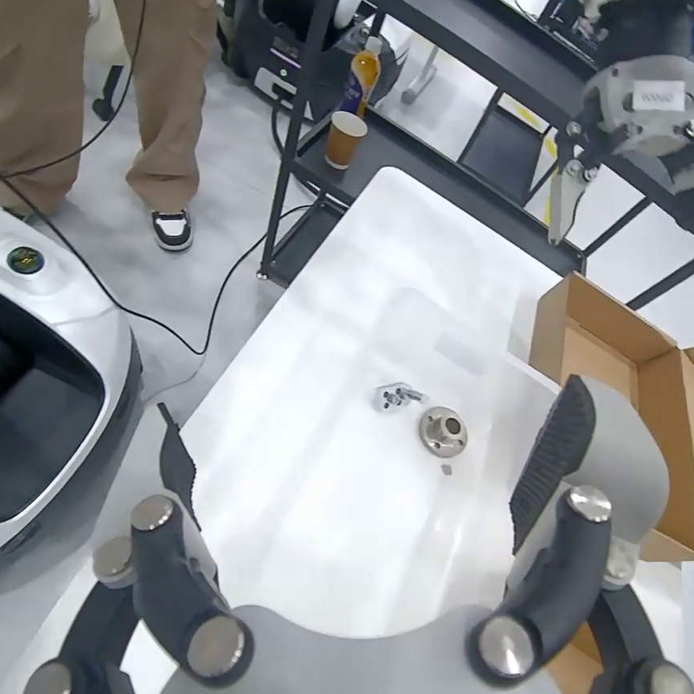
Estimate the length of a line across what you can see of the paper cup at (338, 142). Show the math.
Physical span ≈ 10.9 cm
Edge pixels: (328, 164), (353, 114)
Span in the image = √((353 - 328)² + (164 - 114)²) = 56 px
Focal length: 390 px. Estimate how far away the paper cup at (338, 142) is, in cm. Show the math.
Depth = focal length · physical span / span in the image = 390 · 10.9 / 56 = 75.9 cm
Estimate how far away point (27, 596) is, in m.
0.634
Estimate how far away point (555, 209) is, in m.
0.286
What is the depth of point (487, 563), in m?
0.361
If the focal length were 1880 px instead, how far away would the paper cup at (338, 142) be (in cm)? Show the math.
Depth = focal length · physical span / span in the image = 1880 · 10.9 / 56 = 365.9 cm
